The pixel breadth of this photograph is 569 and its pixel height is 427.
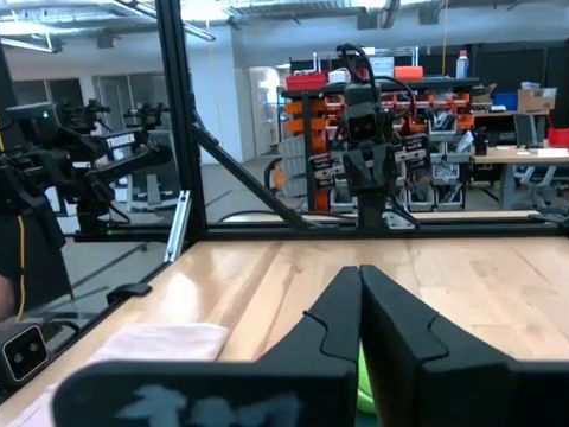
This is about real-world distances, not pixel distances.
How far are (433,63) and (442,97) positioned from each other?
2291 mm

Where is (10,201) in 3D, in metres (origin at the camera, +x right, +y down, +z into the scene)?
(-0.447, -0.020, 0.666)

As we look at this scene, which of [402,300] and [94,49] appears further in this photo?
[94,49]

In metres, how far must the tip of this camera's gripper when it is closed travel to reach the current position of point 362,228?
0.652

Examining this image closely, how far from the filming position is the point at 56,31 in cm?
497.5

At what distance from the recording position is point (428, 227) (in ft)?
2.397

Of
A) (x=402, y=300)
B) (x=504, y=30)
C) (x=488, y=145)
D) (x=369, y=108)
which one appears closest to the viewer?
(x=402, y=300)

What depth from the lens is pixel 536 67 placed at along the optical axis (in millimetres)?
3748

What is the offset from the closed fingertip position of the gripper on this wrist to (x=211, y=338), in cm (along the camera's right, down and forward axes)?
(-9.9, 11.7, 31.8)

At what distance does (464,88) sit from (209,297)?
200.2cm

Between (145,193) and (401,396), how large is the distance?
12.214 ft

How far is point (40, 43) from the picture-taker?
5.026 m

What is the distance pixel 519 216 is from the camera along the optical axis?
2.455ft

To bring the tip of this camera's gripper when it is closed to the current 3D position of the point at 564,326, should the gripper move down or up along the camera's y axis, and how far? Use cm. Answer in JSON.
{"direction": "down", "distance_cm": 11.0}

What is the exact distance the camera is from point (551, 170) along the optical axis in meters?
3.077

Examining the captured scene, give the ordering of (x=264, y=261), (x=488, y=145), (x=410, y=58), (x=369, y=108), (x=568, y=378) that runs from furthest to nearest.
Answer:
(x=410, y=58)
(x=488, y=145)
(x=264, y=261)
(x=369, y=108)
(x=568, y=378)

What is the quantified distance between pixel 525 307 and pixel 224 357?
36.8cm

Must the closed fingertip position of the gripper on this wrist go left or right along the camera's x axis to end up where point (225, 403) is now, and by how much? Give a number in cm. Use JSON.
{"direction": "left", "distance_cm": 2.6}

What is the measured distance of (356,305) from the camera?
76 millimetres

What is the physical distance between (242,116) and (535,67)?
3.426 m

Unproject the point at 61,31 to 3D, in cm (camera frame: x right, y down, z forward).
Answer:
(-273.1, -223.9, 495.9)

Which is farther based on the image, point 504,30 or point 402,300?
point 504,30

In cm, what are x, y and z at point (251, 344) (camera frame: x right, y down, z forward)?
(-3.6, 14.8, 43.6)

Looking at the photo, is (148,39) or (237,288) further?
(148,39)

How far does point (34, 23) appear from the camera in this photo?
16.210ft

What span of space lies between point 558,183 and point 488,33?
2.055 meters

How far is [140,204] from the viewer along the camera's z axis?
138.23 inches
